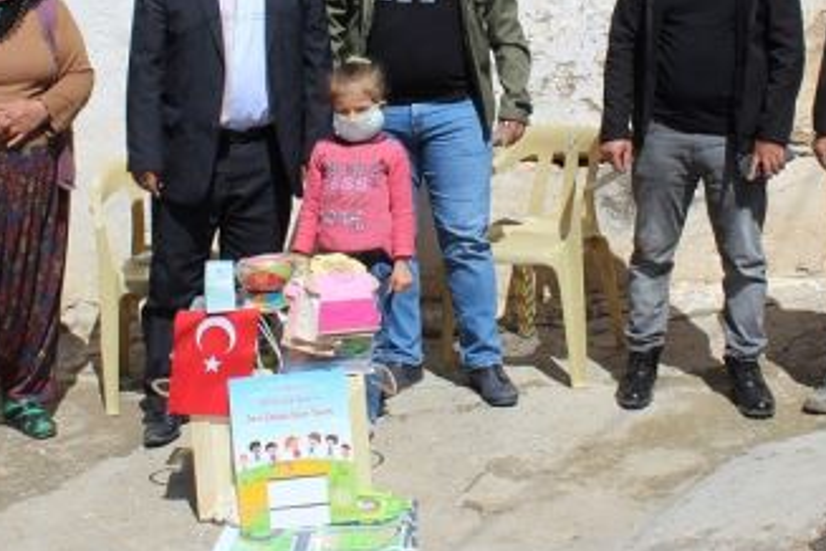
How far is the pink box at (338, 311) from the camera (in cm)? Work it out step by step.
Opposite edges: (287, 310), (380, 310)
True span ≈ 25.9 cm
Span in the image = 380 - 287 = 93 px
Focal length ≈ 1610 px
Depth = focal length * true span / span in the image = 1610 * 25.9 / 93 = 448.4 cm
